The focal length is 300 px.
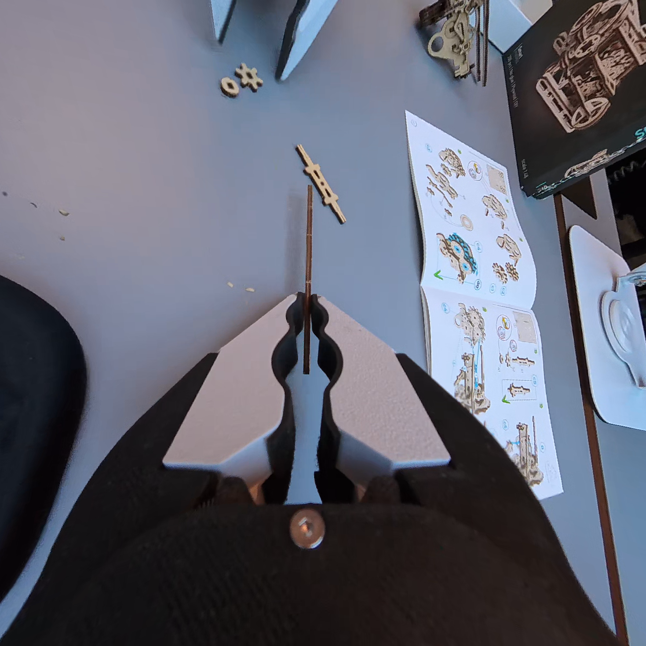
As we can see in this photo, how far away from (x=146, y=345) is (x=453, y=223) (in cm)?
22.8

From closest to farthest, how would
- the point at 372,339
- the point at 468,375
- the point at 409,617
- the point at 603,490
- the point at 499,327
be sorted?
the point at 409,617 < the point at 372,339 < the point at 468,375 < the point at 499,327 < the point at 603,490

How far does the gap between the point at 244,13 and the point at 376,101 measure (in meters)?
0.104

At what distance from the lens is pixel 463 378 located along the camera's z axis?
0.702 feet

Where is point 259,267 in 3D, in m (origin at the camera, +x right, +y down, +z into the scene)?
(-0.034, -0.029, 0.154)

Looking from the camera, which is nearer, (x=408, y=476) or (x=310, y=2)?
(x=408, y=476)

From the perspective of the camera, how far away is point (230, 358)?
0.304 feet

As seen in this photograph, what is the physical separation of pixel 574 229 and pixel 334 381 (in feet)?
1.382

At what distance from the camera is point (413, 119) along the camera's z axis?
24.9 cm

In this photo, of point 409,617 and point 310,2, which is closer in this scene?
point 409,617

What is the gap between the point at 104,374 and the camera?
113 millimetres

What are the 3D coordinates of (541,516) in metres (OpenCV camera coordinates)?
(0.041, 0.036, 0.057)

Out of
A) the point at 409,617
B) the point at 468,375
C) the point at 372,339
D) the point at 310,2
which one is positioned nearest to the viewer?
the point at 409,617

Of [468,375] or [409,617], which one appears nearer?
[409,617]

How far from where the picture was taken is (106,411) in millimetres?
111

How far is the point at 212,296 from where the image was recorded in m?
0.140

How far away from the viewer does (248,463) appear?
6.6cm

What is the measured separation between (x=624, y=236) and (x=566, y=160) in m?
2.535

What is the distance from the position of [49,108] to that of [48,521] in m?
0.161

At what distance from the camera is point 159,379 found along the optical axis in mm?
122

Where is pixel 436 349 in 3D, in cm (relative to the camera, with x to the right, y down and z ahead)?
(7.7, 1.8, 20.5)

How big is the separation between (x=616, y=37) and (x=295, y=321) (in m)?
0.389

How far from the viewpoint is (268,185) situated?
0.167 metres
